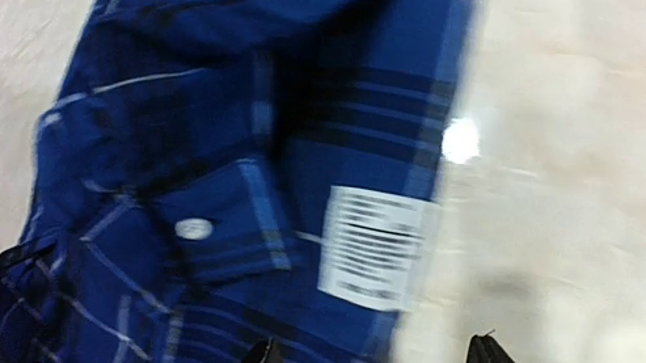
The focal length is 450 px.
width across the white label @ [374, 233]: 1.7 in
Euclidean distance the white button @ [197, 229] to the white label @ [374, 233]: 3.1 in
